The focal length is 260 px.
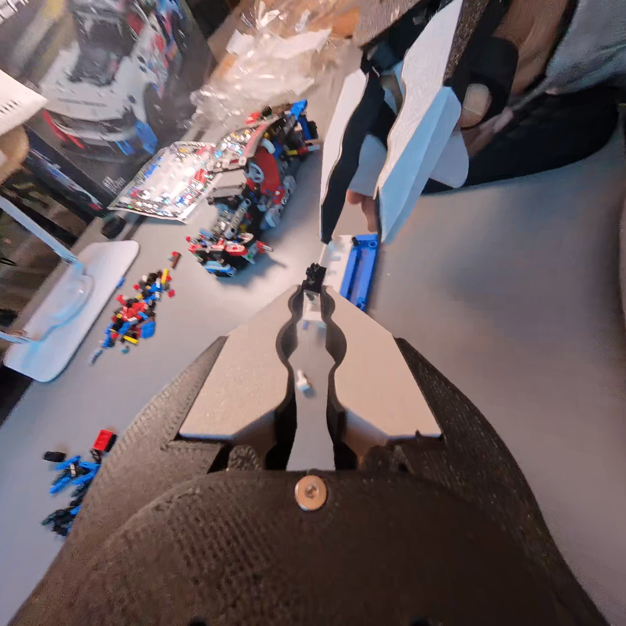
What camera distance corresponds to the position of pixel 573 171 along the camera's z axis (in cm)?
21.0

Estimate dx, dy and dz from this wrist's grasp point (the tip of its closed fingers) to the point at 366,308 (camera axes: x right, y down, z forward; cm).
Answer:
(4.5, 1.1, 6.9)

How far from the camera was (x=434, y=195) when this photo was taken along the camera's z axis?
0.25 metres

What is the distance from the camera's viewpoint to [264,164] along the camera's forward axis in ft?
0.99

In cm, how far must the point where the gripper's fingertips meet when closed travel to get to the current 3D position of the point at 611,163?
25.5

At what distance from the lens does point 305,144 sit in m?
0.34

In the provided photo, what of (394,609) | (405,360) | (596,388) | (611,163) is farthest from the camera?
(611,163)

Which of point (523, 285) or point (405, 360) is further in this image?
point (523, 285)

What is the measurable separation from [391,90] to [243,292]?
0.684 feet

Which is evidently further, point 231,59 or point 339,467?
point 231,59

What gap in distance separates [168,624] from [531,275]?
24.1cm

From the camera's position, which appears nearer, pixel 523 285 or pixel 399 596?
pixel 399 596

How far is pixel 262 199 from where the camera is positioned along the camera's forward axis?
1.033 feet

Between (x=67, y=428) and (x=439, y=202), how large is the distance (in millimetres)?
448

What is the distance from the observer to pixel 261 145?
29.2 cm

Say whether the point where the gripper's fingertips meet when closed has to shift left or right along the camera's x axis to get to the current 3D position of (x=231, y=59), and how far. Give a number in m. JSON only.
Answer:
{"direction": "left", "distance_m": 0.152}

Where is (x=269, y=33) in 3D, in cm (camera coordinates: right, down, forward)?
(-7.6, -48.7, 45.7)

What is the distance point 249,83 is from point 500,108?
0.43m

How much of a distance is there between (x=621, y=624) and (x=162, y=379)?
0.33m

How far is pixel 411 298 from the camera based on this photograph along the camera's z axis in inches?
8.30

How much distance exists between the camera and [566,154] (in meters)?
0.21

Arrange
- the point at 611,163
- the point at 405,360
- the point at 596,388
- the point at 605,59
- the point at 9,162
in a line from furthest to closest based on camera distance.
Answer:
the point at 9,162 > the point at 611,163 > the point at 605,59 > the point at 596,388 > the point at 405,360

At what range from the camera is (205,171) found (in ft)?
1.41

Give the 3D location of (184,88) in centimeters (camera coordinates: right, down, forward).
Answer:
(-26.1, -45.6, 53.3)

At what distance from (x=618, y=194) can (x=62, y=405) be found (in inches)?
21.98

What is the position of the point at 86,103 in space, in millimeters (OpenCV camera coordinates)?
(-365, -339, 424)

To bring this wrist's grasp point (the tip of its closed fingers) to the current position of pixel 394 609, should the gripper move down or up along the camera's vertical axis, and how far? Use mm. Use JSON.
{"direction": "down", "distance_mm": 57}
